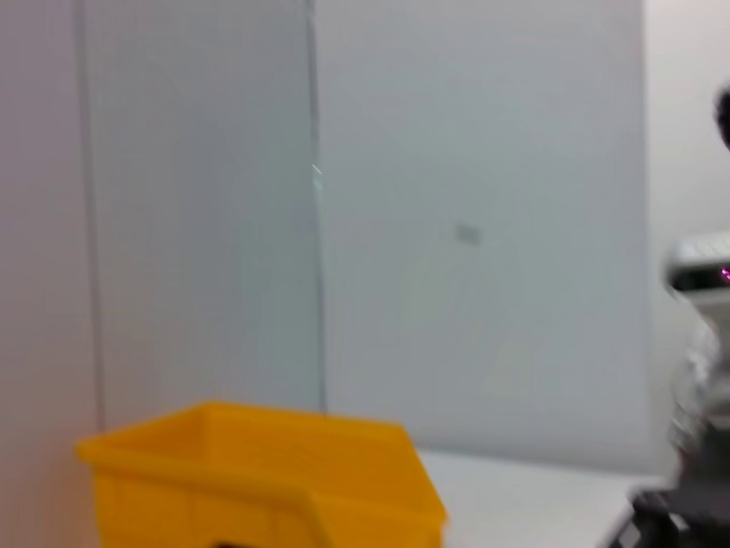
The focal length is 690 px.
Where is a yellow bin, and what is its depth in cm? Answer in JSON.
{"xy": [213, 474], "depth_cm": 43.2}
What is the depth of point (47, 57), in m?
0.496
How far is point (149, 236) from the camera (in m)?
0.593
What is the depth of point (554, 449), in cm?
84.5
